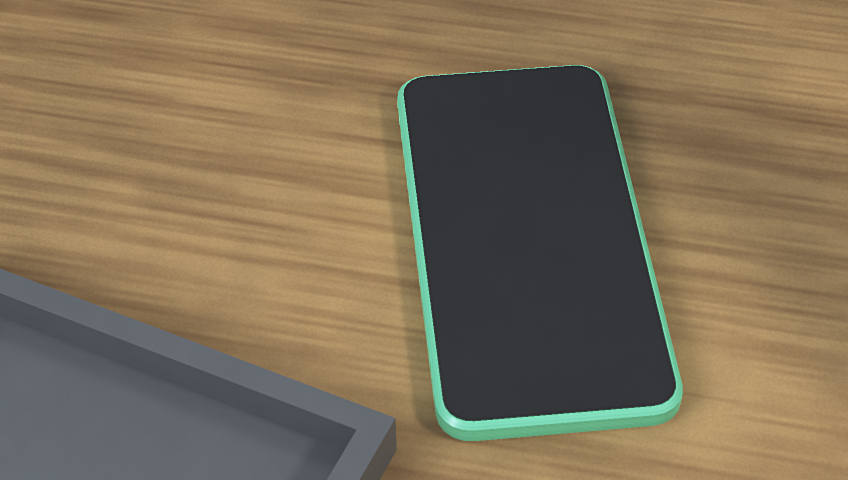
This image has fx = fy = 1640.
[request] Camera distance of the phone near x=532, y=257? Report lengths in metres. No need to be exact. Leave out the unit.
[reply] 0.48
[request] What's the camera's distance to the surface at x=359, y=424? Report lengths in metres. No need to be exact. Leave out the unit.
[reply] 0.44
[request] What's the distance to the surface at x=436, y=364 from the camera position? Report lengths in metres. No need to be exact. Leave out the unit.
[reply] 0.46
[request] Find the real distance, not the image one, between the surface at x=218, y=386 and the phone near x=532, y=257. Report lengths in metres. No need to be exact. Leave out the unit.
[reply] 0.10
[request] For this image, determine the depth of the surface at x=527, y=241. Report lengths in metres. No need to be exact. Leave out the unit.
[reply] 0.49
